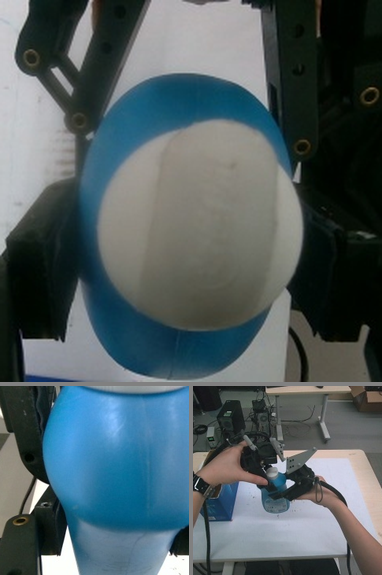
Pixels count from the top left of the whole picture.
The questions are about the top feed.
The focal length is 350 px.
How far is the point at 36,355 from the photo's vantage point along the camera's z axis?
1.119 feet

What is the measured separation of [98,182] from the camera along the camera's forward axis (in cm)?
7.7

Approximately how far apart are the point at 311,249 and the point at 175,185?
1.65 inches

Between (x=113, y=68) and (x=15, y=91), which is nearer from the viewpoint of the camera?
(x=113, y=68)

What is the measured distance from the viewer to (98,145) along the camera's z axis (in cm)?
8.1

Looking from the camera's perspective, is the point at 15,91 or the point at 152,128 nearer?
the point at 152,128

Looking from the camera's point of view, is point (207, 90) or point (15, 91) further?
point (15, 91)

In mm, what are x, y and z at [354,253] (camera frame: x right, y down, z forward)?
(33, 13, 75)

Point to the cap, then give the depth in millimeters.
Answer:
(199,239), 62 millimeters

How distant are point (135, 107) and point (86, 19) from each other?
0.337 metres

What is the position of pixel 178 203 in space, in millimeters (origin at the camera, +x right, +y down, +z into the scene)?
(-2, 2, 62)

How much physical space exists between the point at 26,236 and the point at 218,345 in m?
0.052

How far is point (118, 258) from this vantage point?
0.210ft

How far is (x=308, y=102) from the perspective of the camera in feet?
0.348

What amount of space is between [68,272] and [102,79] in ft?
0.188

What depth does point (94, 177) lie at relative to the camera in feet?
0.258

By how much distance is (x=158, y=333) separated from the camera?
0.078 meters

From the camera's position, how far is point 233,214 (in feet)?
0.202
